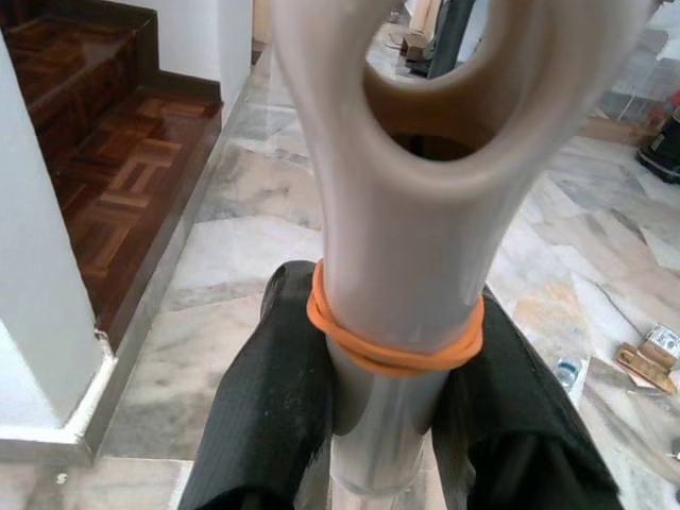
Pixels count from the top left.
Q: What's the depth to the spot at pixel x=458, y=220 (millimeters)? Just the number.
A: 58
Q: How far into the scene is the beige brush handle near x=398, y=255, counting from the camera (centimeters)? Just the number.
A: 6.2
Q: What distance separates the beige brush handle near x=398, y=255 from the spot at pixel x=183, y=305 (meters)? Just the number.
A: 0.990
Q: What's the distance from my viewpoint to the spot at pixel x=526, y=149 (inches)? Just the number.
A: 2.2
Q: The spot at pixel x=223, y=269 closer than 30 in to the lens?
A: no
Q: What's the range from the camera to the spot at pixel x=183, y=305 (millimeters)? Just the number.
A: 972
